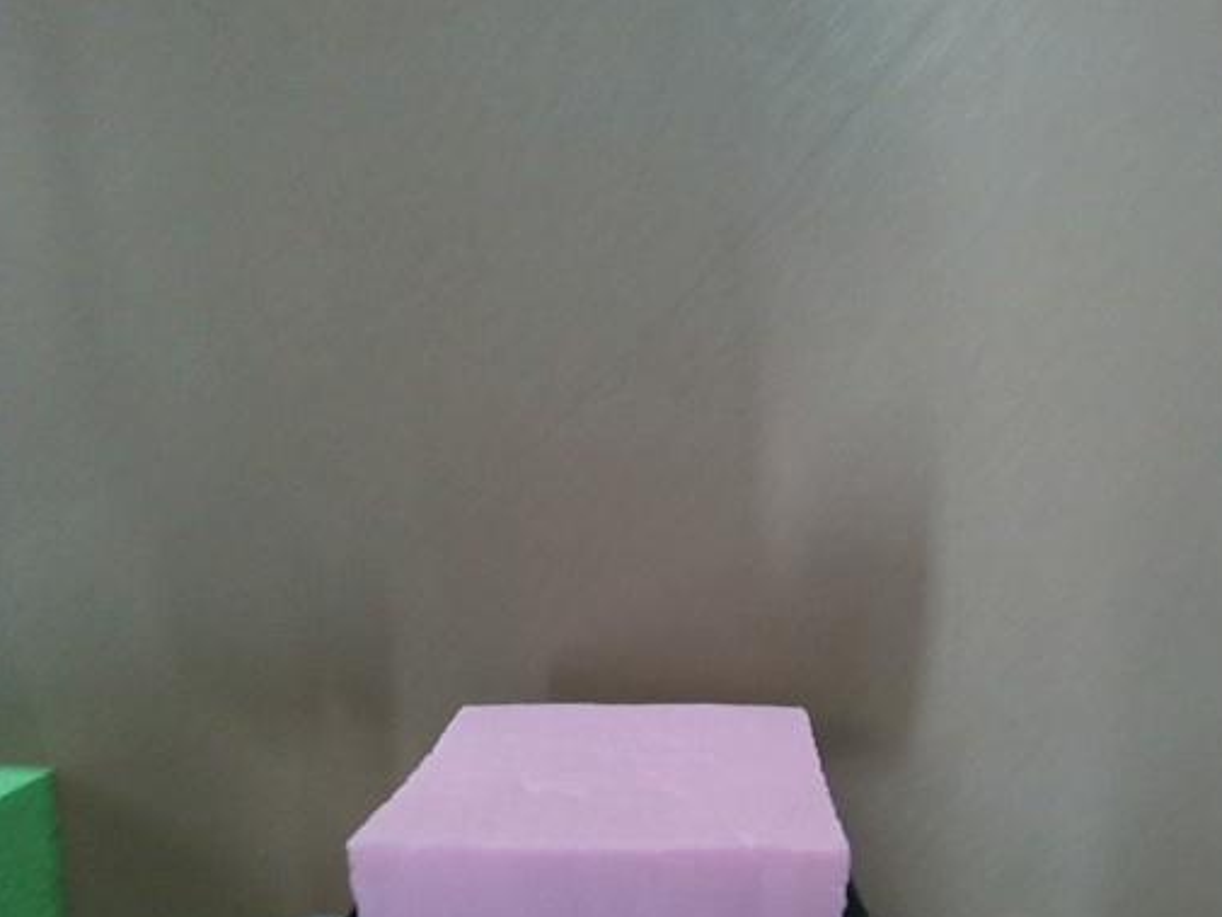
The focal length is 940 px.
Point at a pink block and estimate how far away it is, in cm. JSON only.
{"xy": [603, 889], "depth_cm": 11.3}
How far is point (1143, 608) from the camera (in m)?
0.17
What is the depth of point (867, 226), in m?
0.17
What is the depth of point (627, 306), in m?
0.17
